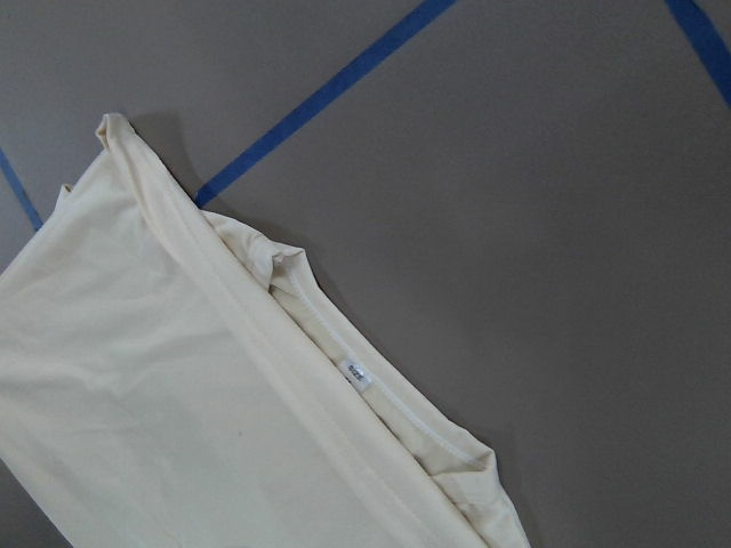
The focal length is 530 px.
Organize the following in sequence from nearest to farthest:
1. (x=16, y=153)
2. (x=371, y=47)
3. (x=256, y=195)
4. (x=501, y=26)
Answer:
(x=501, y=26), (x=371, y=47), (x=256, y=195), (x=16, y=153)

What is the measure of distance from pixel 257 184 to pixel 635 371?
21.8 cm

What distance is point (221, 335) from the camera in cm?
32.7

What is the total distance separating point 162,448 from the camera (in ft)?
1.209

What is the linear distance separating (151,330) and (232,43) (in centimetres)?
18.7

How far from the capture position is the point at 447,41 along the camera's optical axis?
9.94 inches

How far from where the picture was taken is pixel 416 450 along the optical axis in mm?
288

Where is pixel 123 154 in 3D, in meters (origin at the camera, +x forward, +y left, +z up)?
(0.323, 0.149, 0.072)

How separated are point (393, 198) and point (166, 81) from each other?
0.510 ft

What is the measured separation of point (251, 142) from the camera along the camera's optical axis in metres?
0.297

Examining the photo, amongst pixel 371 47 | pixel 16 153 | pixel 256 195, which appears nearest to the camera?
pixel 371 47

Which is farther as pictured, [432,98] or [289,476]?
[289,476]

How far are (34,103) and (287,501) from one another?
315 mm

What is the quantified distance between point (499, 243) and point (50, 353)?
0.338 m

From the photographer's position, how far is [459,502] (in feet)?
0.919

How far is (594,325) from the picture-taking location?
0.249 m

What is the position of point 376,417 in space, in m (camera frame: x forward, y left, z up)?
(0.298, -0.005, -0.082)

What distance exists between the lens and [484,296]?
267 millimetres

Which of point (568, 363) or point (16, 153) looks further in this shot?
point (16, 153)

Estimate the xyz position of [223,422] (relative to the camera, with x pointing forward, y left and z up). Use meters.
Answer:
(0.339, 0.092, -0.097)

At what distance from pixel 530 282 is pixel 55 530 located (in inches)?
17.64

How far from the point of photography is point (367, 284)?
0.290 m

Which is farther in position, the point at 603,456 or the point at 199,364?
the point at 199,364
